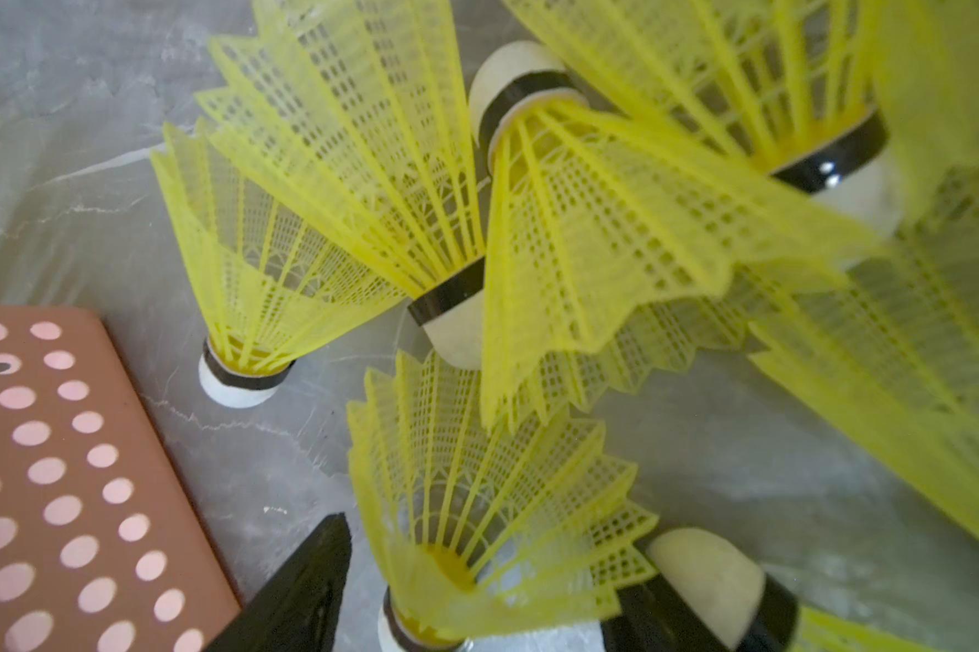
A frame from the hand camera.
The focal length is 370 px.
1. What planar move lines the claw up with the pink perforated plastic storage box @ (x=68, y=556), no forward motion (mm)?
127 mm to the left and 28 mm down
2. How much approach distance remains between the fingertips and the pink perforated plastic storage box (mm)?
13 mm
